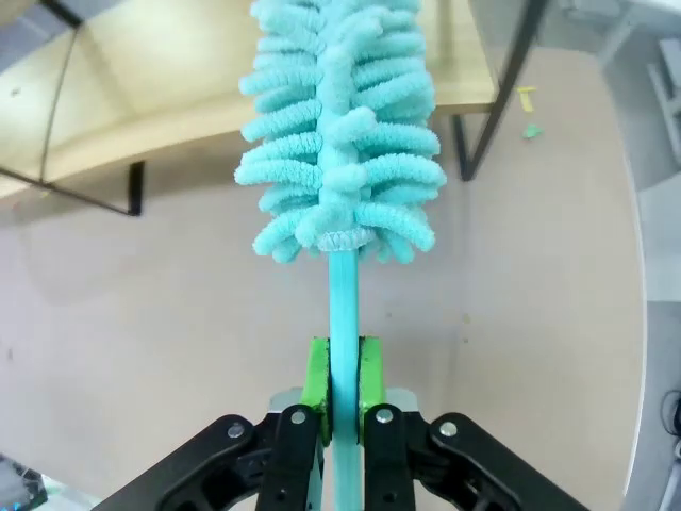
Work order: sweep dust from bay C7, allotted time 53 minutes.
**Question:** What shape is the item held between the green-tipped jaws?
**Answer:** Long handle with a bushy, cylindrical head

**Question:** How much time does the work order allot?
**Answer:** The work order allots 53 minutes.

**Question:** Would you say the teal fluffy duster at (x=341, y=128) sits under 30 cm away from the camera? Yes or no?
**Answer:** yes

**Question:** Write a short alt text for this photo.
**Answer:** A robotic gripper with green tips holds a fluffy teal duster above a pale floor near a wooden table.

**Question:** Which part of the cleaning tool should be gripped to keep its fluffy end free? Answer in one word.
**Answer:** Handle

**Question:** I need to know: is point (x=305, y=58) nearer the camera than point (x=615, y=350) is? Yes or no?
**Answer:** yes

